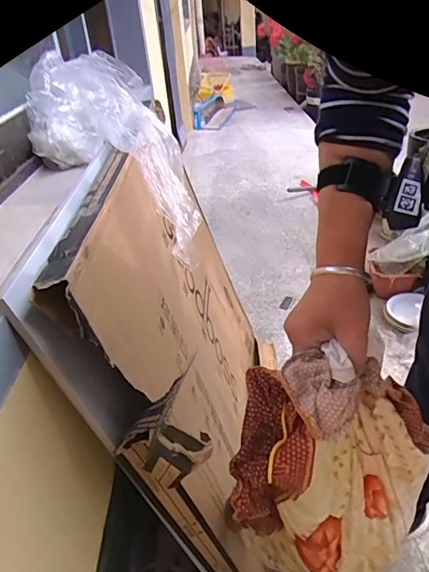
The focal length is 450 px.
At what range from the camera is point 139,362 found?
486mm

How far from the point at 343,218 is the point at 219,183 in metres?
2.542

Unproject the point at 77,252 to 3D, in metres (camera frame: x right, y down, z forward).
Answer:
(-0.128, -0.031, 0.419)

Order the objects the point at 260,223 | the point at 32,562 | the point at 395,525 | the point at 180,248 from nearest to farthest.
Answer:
the point at 32,562 < the point at 395,525 < the point at 180,248 < the point at 260,223

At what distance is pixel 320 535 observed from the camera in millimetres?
468

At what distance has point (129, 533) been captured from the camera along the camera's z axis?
0.725 meters

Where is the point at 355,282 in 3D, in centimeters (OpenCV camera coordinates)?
(13.8, -0.4, 43.5)

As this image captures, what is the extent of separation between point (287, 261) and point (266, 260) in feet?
0.301

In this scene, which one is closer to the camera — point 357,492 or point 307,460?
point 307,460

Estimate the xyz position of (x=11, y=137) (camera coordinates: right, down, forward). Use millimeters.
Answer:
(-304, -221, 668)

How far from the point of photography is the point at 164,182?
794 millimetres

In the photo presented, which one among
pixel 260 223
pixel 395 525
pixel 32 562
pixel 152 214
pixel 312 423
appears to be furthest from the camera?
pixel 260 223

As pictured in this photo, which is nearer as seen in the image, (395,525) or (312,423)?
(312,423)

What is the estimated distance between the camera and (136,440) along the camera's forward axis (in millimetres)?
473

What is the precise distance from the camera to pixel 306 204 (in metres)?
2.549

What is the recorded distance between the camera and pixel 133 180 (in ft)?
2.234

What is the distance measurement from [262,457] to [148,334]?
0.226m

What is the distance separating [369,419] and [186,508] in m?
0.260

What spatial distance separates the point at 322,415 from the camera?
38.7 centimetres

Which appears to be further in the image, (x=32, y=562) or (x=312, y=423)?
(x=32, y=562)

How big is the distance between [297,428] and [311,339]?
0.083m

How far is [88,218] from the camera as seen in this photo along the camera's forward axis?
494 mm

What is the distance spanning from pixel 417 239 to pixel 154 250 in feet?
3.821
